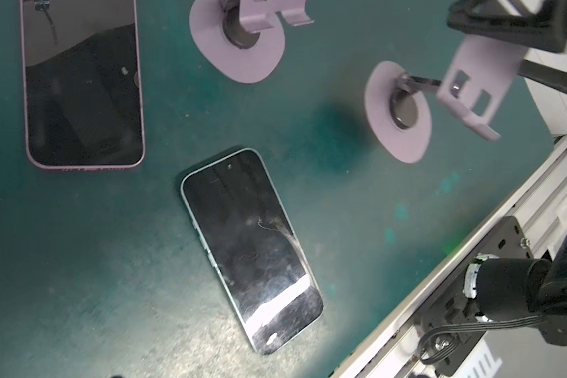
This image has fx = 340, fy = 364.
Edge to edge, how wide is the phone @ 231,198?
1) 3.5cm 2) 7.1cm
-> 2
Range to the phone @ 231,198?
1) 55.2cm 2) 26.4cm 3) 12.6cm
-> 2
